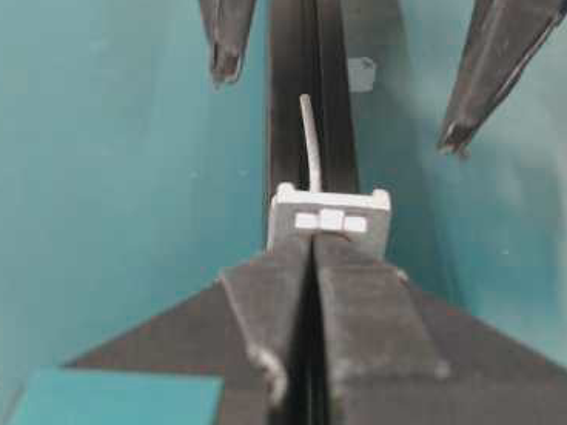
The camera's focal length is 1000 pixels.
Which is farther out, the fitting at [332, 214] or the spot at [214, 110]?
(a) the fitting at [332, 214]
(b) the spot at [214, 110]
(b) the spot at [214, 110]
Tell me the distance between the spot at [214, 110] and the fitting at [332, 214].
(a) 4.8 in
(b) 2.7 in
(c) 1.5 in
(a) 4.8 in
farther from camera: the spot at [227, 90] than the spot at [125, 394]?
(a) Yes
(b) No
(a) Yes
From this vantage point, how far off is the spot at [71, 419]?
(a) 6.1 in
(b) 3.3 in
(b) 3.3 in
From this vantage point, how far off is the spot at [342, 256]?
(a) 11.0 in
(b) 22.2 in
(c) 5.5 in
(d) 44.5 in
(c) 5.5 in
Give me the depth of the spot at [127, 208].
(a) 9.8 in
(b) 18.1 in
(a) 9.8 in
Depth to the spot at [196, 302], please.
(a) 2.2 in
(b) 4.6 in
(c) 20.7 in
(d) 9.8 in
(b) 4.6 in
Tell me the distance between the spot at [227, 90] and the spot at [71, 419].
(a) 17.2 in
(b) 1.9 in
(c) 8.3 in
(d) 3.9 in
(c) 8.3 in
